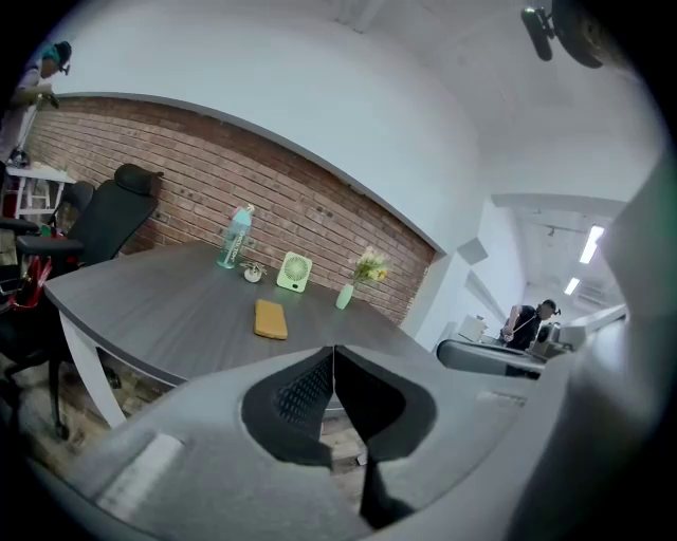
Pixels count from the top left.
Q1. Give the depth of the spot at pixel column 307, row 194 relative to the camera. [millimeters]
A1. Approximately 894 mm

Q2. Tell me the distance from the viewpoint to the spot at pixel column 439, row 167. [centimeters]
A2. Approximately 104.4 cm

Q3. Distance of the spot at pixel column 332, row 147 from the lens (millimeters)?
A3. Approximately 754 mm

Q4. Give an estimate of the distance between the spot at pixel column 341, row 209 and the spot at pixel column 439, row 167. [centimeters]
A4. Approximately 92.9 cm

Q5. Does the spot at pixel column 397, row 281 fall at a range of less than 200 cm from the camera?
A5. Yes

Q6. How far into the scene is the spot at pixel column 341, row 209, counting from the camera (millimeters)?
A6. Approximately 989 mm

